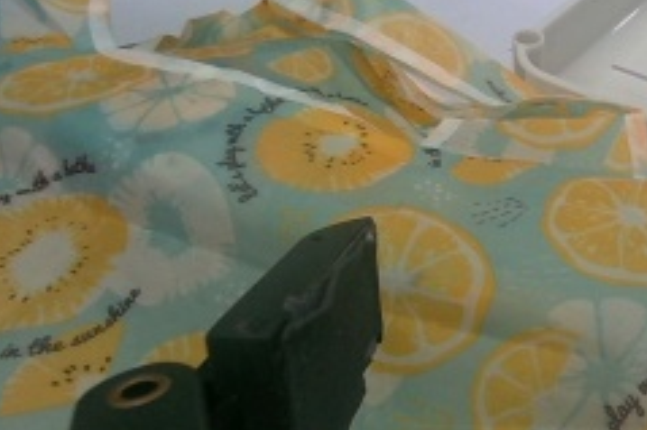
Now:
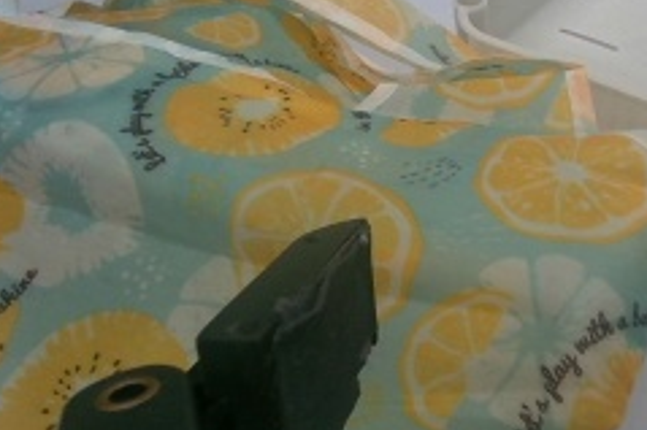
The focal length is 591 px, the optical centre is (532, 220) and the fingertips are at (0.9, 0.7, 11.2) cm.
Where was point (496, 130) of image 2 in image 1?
[558, 170]
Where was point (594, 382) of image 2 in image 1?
out of view
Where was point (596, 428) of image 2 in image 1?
out of view
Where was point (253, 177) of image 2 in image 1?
[337, 211]
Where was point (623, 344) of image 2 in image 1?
out of view
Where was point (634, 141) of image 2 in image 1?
out of view
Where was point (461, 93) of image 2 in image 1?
[524, 132]
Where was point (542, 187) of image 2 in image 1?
[606, 231]
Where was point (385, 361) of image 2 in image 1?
[456, 390]
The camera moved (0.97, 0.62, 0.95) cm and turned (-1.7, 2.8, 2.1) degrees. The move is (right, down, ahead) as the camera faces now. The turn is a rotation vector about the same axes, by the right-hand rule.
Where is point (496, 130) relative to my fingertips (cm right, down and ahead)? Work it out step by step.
In image 1: (558, 170)
Lens distortion: small
With the camera's turn undone = (558, 170) rotated by (1.7, -2.8, -2.1) degrees = (527, 152)
Shift in x = 527 - 496 = 31 px
Pixels from centre = 527 - 532 = -5 px
Depth = (focal length * move right - pixels from centre * move ahead) / shift = (591 * 0.97 - (-5) * 0.95) / 31 = (573.27 - (-4.75)) / 31 = 578.02 / 31 = 18.6 cm
Right of the camera = (x - centre x) * depth / focal length = (496 - 532) * 18.6 / 591 = -1.1 cm
Down from the camera = (y - centre y) * depth / focal length = (130 - 220) * 18.6 / 591 = -2.8 cm
From the fingertips = (right, down, depth) - fingertips = (-1.1, -2.8, 18.6) - (0.9, 0.7, 11.2) = (-2.0, -3.5, 7.4) cm
If I closed now, would that point be between the fingertips? no
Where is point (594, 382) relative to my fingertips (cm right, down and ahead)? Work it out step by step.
In image 1: out of view, so can't triangulate
Depth by eye ≈ 12.8 cm
Right of the camera = (x - centre x) * depth / focal length = (594 - 532) * 12.8 / 591 = 1.3 cm
Down from the camera = (y - centre y) * depth / focal length = (382 - 220) * 12.8 / 591 = 3.5 cm
From the fingertips = (right, down, depth) - fingertips = (1.3, 3.5, 12.8) - (0.9, 0.7, 11.2) = (0.4, 2.8, 1.6) cm
If I closed now, would that point be between the fingertips? no
